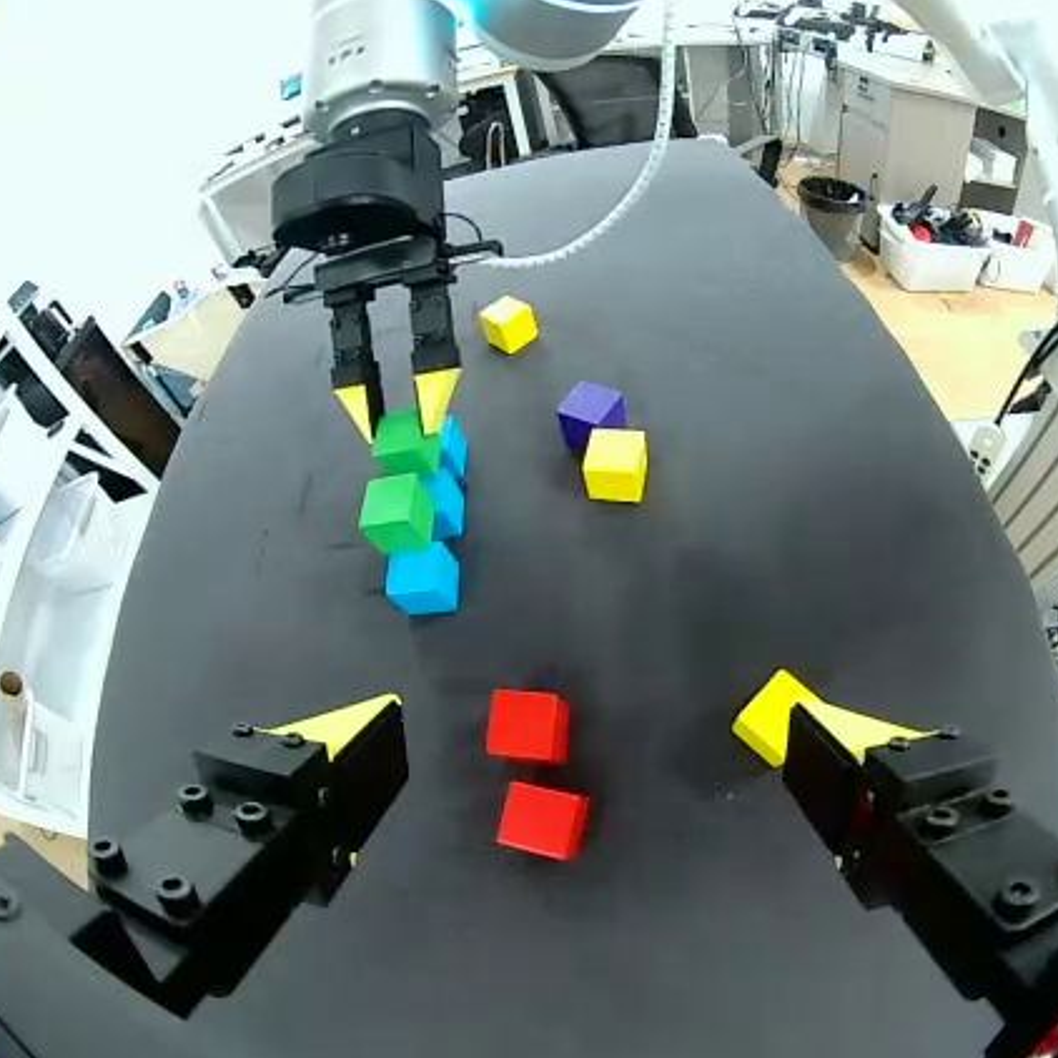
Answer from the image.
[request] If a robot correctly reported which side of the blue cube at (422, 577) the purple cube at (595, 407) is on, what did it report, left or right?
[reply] right
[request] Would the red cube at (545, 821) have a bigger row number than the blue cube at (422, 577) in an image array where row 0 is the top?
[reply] yes
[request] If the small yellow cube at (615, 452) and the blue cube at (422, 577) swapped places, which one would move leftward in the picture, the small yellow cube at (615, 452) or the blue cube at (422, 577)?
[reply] the small yellow cube
